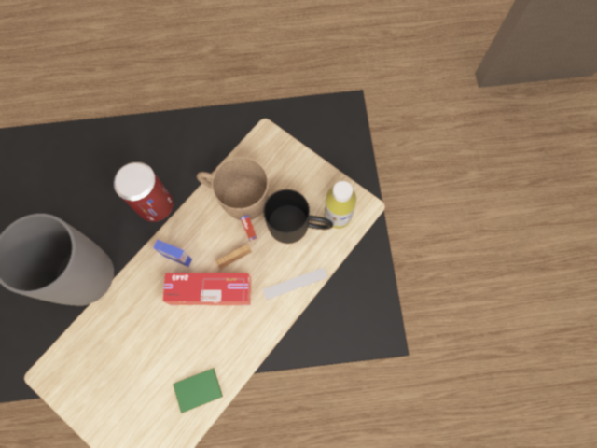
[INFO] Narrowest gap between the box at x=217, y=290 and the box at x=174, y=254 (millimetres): 20 millimetres
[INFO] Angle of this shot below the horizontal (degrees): 72 deg
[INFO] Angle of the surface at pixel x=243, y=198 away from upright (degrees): 90 deg
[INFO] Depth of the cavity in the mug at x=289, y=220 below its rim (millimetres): 71 millimetres
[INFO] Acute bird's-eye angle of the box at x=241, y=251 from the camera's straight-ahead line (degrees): 63 deg
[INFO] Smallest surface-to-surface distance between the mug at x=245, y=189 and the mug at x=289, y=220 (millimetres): 5 millimetres
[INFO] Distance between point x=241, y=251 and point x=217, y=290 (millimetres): 80 millimetres
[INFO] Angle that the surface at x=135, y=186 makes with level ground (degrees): 0 deg
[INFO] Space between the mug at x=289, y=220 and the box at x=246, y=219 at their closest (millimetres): 22 millimetres
